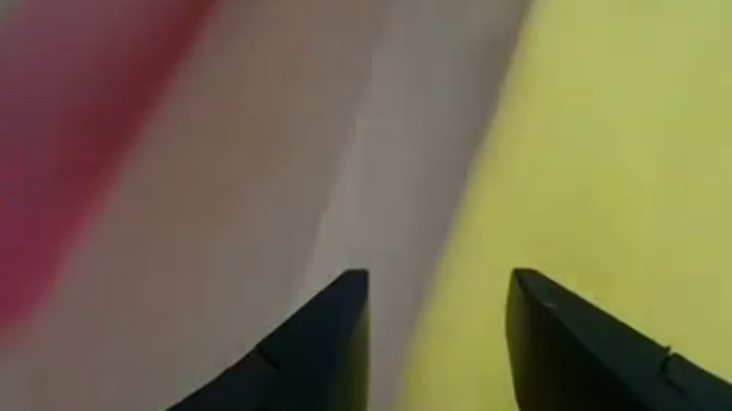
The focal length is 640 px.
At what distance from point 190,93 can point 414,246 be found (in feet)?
0.27

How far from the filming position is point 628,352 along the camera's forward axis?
0.242 feet

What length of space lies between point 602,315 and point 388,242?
76 millimetres

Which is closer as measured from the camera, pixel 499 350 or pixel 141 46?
pixel 499 350

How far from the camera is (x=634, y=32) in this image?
0.21 metres

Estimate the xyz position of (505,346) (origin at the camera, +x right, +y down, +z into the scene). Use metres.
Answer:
(0.031, 0.031, 0.141)

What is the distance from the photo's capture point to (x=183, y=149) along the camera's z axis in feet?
0.57

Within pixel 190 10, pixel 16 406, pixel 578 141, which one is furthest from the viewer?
pixel 190 10

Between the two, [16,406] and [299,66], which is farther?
[299,66]

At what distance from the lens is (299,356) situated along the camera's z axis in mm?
74

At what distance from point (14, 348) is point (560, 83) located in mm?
161

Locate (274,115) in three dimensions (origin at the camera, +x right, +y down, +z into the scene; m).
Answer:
(-0.026, -0.026, 0.182)

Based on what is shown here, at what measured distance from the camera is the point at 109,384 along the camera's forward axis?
5.22 inches

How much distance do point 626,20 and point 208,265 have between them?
16.0cm

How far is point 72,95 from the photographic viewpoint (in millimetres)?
165

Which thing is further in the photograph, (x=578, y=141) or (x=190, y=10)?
(x=190, y=10)

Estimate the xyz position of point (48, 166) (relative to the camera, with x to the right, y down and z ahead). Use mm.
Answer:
(-78, -9, 157)

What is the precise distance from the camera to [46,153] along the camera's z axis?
158mm

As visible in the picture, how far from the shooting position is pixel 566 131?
7.19 inches

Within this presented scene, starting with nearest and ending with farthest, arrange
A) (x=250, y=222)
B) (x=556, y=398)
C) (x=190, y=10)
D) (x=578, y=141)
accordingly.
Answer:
(x=556, y=398)
(x=250, y=222)
(x=578, y=141)
(x=190, y=10)

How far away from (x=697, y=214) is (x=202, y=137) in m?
0.13

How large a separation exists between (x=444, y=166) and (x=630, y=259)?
53mm

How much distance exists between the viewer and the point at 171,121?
7.04 inches
